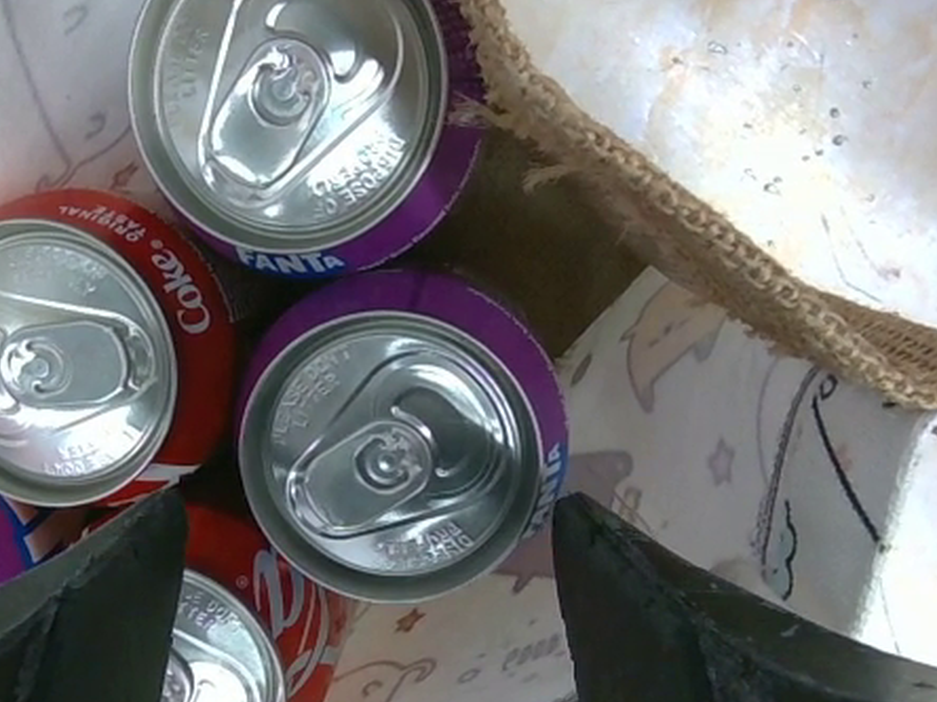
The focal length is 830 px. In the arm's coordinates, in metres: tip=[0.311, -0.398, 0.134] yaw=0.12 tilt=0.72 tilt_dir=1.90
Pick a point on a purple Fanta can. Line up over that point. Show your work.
Purple Fanta can: at (397, 454)
Where the gripper would land: (370, 516)
Offset right in the picture ≈ 0.006 m
Offset up in the picture ≈ 0.012 m
Picture right, in the arm's axes = (cos(yaw), sin(yaw)) = (cos(0.12), sin(0.12)) = (0.993, 0.120)
Picture up, in the arm's axes = (-sin(yaw), cos(yaw)) = (-0.120, 0.993)
Move = offset right × picture right + offset up × picture up = 0.006 × (0.993, 0.120) + 0.012 × (-0.120, 0.993) = (0.005, 0.013) m
Goal = tip + move = (0.311, -0.398) + (0.005, 0.013) = (0.316, -0.385) m
Length of the move = √(0.005² + 0.013²) = 0.014 m
Lined up to begin with (within 0.02 m)? 0.014 < 0.02, so yes
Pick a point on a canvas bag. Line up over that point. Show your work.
Canvas bag: at (746, 515)
Where the gripper would land: (370, 516)
Offset right in the picture ≈ 0.062 m
Offset up in the picture ≈ 0.006 m
Picture right, in the arm's axes = (cos(yaw), sin(yaw)) = (cos(0.12), sin(0.12)) = (0.993, 0.120)
Picture up, in the arm's axes = (-sin(yaw), cos(yaw)) = (-0.120, 0.993)
Move = offset right × picture right + offset up × picture up = 0.062 × (0.993, 0.120) + 0.006 × (-0.120, 0.993) = (0.061, 0.013) m
Goal = tip + move = (0.311, -0.398) + (0.061, 0.013) = (0.372, -0.385) m
Length of the move = √(0.061² + 0.013²) = 0.062 m
Lined up to begin with (within 0.02 m)? 0.062 ≥ 0.02, so no
